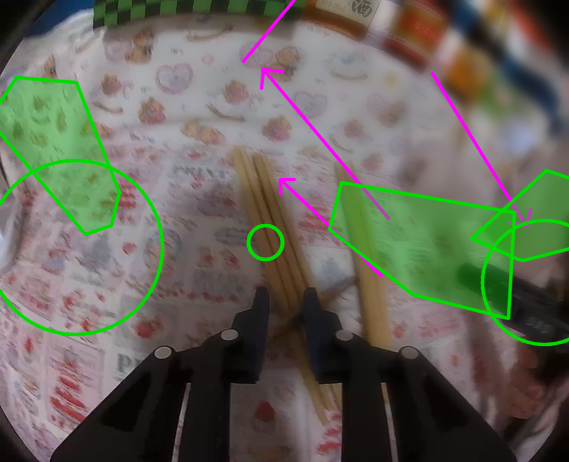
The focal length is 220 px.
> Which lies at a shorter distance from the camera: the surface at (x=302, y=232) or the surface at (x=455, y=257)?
surface at (x=302, y=232)
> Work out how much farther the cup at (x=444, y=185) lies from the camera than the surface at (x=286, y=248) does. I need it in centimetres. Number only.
3.0
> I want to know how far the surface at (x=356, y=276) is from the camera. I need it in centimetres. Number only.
16.0
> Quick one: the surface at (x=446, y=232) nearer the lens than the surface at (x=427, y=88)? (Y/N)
N
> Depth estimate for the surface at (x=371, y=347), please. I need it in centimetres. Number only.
7.1
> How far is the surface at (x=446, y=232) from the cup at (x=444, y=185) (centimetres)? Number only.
7.3
